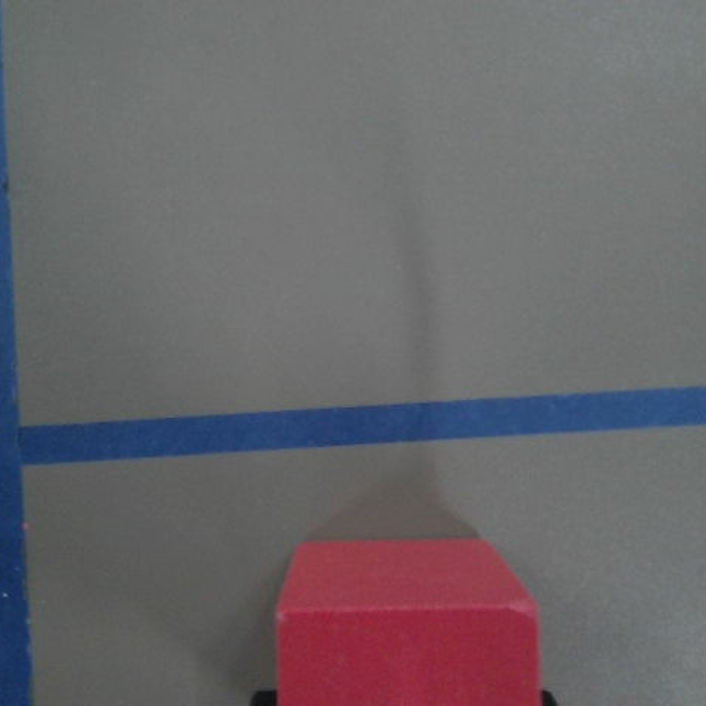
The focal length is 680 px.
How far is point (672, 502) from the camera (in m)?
0.182
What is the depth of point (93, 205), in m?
0.180
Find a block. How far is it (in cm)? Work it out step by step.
Position in the image: (428, 621)
Endpoints: (277, 622), (537, 622)
Span in the image = 537 − 277 = 260 px
Physical span ≈ 5.0 cm
Distance = focal length × physical span ÷ span in the image = 680 × 5.0 ÷ 260 = 13.1 cm
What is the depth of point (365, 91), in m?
0.181
